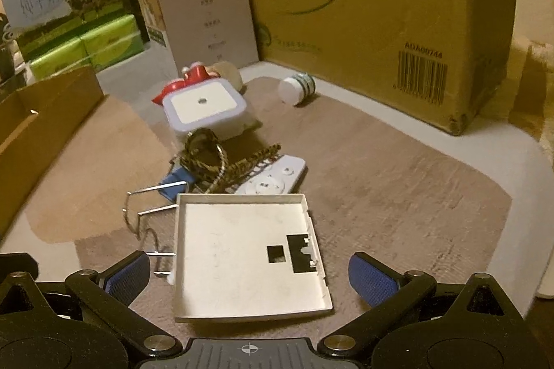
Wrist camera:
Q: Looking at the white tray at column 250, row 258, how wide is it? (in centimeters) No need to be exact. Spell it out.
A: nine centimetres
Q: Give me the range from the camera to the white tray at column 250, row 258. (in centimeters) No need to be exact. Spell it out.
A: eighteen centimetres
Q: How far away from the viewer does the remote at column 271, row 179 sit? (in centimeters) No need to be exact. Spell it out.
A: twenty-four centimetres
